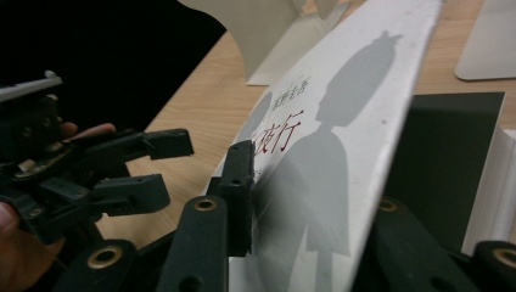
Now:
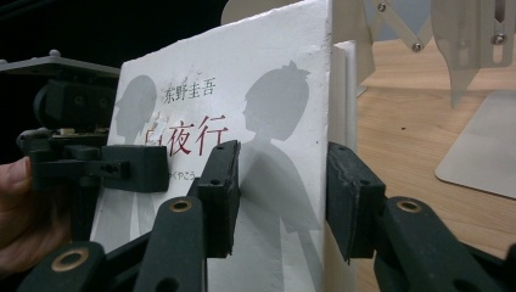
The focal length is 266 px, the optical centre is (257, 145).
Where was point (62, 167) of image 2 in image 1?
moved
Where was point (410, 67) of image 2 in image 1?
out of view
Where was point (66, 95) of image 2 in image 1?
moved
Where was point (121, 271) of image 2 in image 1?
on the gripper
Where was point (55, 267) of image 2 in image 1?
on the gripper
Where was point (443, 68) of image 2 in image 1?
out of view
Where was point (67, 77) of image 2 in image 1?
moved
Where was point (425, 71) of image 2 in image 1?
out of view
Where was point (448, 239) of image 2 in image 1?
on the gripper
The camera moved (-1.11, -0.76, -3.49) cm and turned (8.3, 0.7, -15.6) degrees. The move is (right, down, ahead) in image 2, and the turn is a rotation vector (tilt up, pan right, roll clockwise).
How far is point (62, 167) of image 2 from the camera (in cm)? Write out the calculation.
Match in image 1: it moved, so can't triangulate
Depth ≈ 14.5 cm
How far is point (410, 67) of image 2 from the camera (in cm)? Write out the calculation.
Match in image 1: out of view, so can't triangulate
Depth ≈ 36.2 cm
